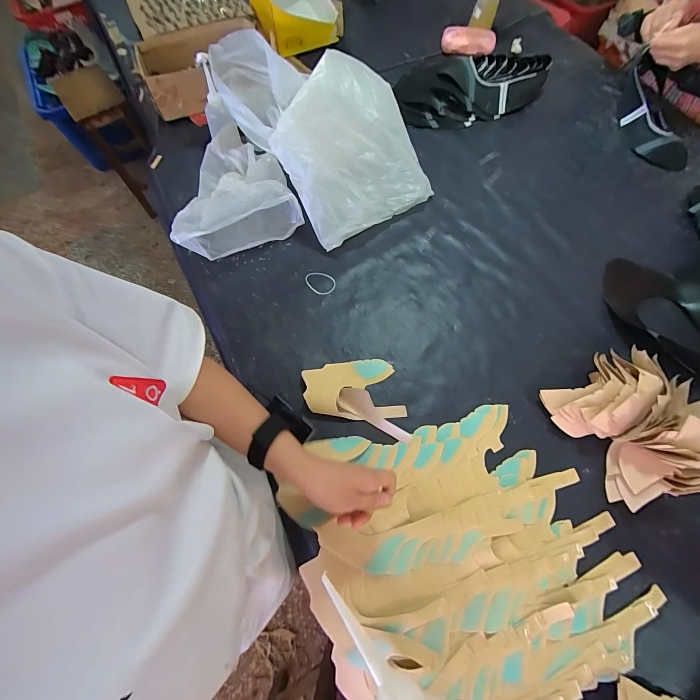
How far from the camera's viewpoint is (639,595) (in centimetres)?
43.6

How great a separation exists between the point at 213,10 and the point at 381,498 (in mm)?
1372

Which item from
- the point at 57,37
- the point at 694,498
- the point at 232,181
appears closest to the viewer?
the point at 694,498

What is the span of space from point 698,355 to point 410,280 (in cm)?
47.5

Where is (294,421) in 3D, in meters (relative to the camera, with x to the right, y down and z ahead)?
(-0.067, 0.087, 0.396)

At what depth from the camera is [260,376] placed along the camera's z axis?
1.857 feet

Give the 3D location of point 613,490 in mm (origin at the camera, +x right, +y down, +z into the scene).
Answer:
(389, 208, 481)

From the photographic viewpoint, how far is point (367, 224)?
0.65 metres

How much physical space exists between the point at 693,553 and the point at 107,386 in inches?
28.84

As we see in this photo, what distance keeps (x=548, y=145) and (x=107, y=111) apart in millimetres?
1593

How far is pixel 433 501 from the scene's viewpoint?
1.564 ft

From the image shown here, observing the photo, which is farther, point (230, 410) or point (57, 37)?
point (57, 37)

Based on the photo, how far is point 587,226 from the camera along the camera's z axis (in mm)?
685

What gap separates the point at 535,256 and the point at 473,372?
0.988ft

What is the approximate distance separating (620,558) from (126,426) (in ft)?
2.06

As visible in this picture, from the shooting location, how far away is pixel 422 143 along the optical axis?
0.79m

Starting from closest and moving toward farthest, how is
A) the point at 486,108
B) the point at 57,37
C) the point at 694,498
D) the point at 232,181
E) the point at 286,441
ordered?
the point at 286,441 < the point at 694,498 < the point at 232,181 < the point at 486,108 < the point at 57,37

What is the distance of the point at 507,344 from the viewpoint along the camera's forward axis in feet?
1.92

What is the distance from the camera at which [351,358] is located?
1.888ft

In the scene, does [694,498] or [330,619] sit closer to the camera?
[330,619]

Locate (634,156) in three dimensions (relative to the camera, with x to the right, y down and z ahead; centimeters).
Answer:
(65.8, -44.9, 75.4)

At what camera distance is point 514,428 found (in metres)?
0.52

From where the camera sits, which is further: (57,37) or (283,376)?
(57,37)
